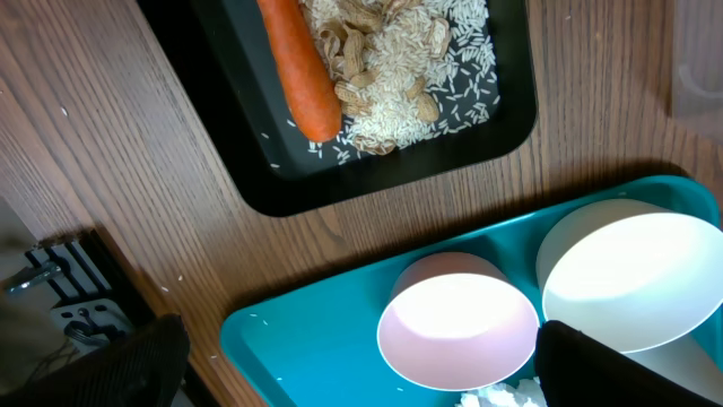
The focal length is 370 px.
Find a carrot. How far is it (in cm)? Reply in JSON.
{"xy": [307, 85], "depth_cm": 21.6}
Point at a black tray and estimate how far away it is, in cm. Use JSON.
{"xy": [209, 32], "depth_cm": 22.7}
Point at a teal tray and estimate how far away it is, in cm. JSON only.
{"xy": [299, 338], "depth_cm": 34.9}
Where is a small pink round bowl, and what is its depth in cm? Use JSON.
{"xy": [458, 327], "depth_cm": 32.4}
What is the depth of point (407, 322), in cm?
31.9
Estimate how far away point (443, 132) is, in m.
0.249
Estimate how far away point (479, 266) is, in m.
0.268
